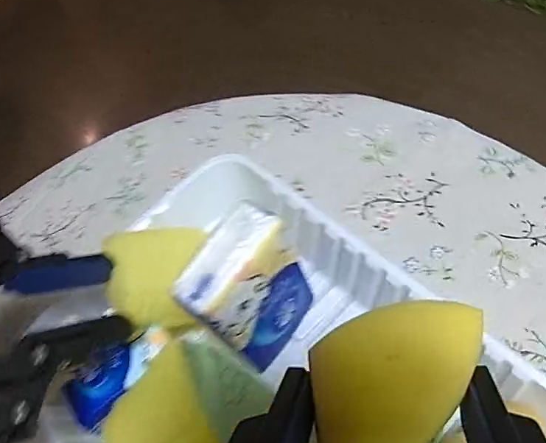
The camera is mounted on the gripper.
Let me know whether the spot at pixel (312, 108) is farther from the camera than 6 inches.
A) Yes
B) No
A
Let me know whether the folded yellow sponge at (392, 388) is farther from the camera than 2 inches.
A) Yes
B) No
A
Let me know whether the spot at pixel (219, 424) is farther from the camera than 3 inches.
A) No
B) Yes
B
Let me know whether the spot at pixel (127, 93) is farther from the camera than 30 inches.
A) No
B) Yes
B
Let me know whether the spot at pixel (111, 87) is farther from the camera than 40 inches.
A) No
B) Yes
B
Let me know whether the spot at pixel (70, 115) is farther from the camera than 44 inches.
A) No
B) Yes
B
